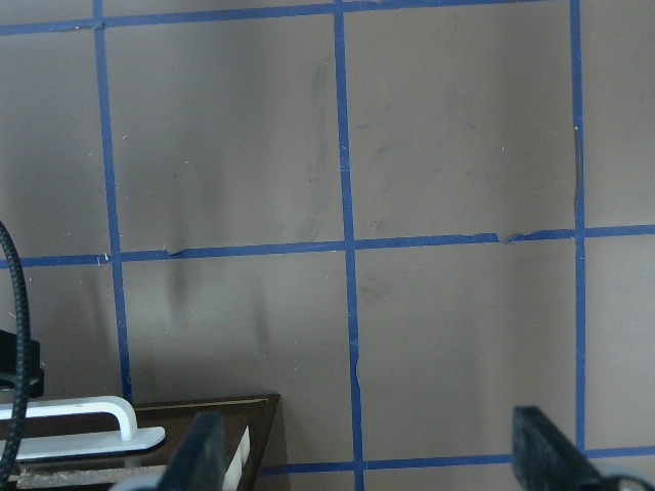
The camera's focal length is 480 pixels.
(1) How much distance separates the camera from the spot at (503,326)?
Solution: Approximately 50.1 cm.
(2) In the actual world, the spot at (503,326) is how far from the spot at (480,281)?
Solution: Approximately 5.4 cm.
(3) Tell me how far into the scene the spot at (454,116) sits, measured from the camera.
Solution: Approximately 48.5 cm.
(4) I'd like the distance from the camera to the spot at (163,93).
Solution: Approximately 48.5 cm.
(5) Camera distance of the spot at (303,73)?
Solution: Approximately 48.2 cm.
(6) the camera and the spot at (398,183) more than 80 cm apart?
Solution: No.
